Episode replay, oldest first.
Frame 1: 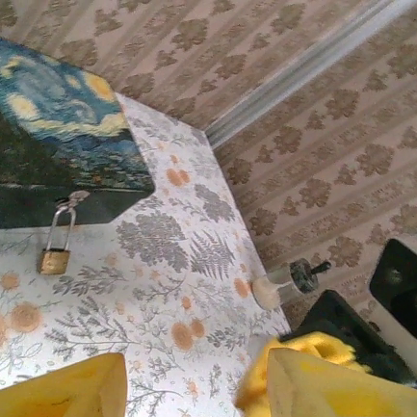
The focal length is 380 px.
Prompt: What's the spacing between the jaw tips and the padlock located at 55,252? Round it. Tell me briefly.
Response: That's about 32 centimetres.

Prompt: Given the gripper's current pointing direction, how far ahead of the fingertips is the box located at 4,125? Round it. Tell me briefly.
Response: Approx. 27 centimetres.

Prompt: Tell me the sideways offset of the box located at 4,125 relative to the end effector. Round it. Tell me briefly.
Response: Probably 17 centimetres to the left.

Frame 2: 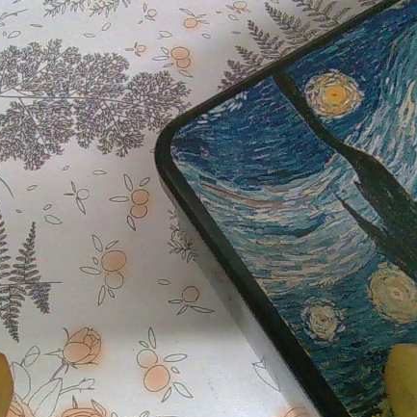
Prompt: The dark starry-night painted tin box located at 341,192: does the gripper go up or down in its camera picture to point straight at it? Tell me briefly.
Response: Up in the wrist-cam view.

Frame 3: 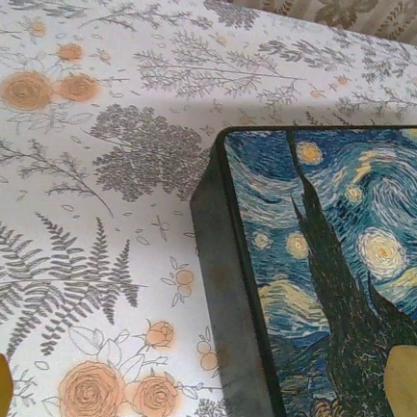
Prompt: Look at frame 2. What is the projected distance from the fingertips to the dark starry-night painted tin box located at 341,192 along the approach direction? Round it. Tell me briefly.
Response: Roughly 5 centimetres.

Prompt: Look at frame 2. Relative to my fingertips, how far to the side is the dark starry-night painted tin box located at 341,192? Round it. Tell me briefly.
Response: Should be 5 centimetres to the right.

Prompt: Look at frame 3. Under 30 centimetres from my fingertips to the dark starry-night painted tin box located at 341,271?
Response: yep

